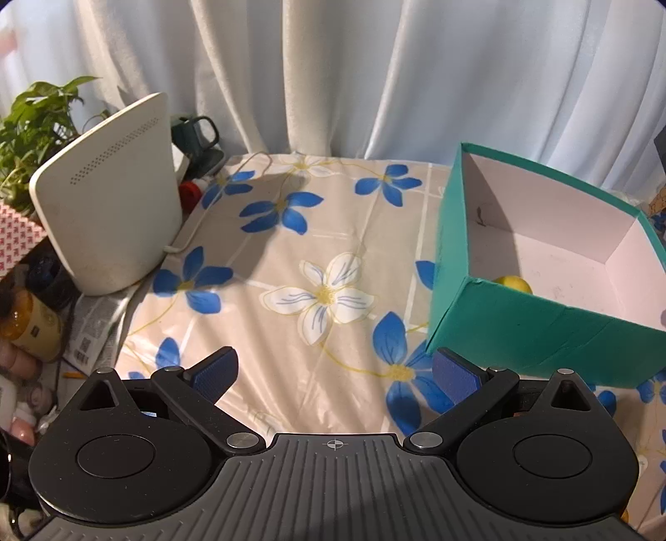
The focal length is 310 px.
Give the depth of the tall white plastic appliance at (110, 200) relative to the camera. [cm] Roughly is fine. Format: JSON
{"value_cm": 25}
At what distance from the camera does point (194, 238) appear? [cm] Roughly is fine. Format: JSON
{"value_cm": 35}
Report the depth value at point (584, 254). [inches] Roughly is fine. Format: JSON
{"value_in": 13}
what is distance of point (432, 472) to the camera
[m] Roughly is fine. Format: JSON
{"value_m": 0.05}
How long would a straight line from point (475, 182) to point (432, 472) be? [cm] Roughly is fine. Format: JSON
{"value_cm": 35}
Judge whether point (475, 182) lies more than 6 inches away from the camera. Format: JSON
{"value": true}
